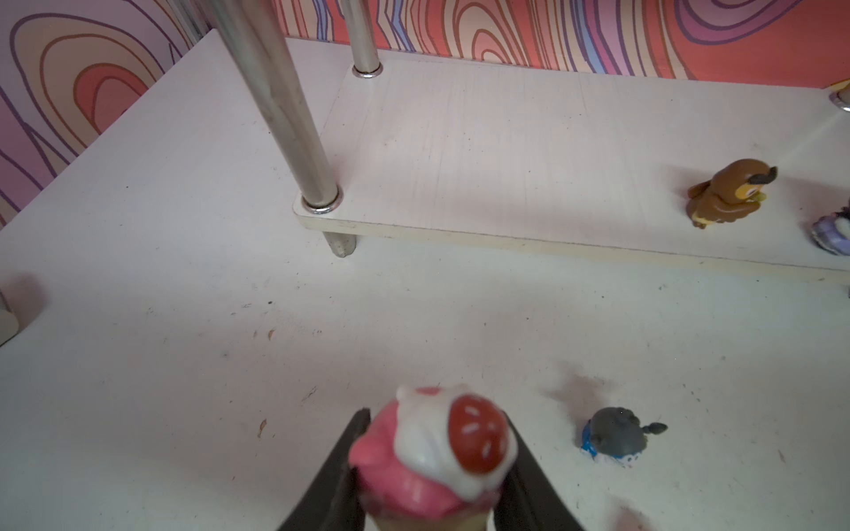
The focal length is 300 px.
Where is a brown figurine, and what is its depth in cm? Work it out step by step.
Position in the image: (727, 192)
Edge pixels: (719, 171), (746, 215)
Apparent size = √((746 - 719)² + (215 - 171)²) = 52 px
Actual size ≈ 3.1 cm
Depth = focal length · actual size / apparent size = 300 · 3.1 / 52 = 17.9 cm
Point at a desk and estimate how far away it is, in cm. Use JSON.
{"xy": [160, 322], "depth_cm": 24.6}
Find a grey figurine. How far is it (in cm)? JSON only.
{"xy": [616, 436], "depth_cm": 17.4}
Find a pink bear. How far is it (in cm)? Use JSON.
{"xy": [428, 454], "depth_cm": 5.7}
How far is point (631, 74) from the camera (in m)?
0.44
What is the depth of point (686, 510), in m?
0.19
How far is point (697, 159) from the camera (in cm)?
24.5
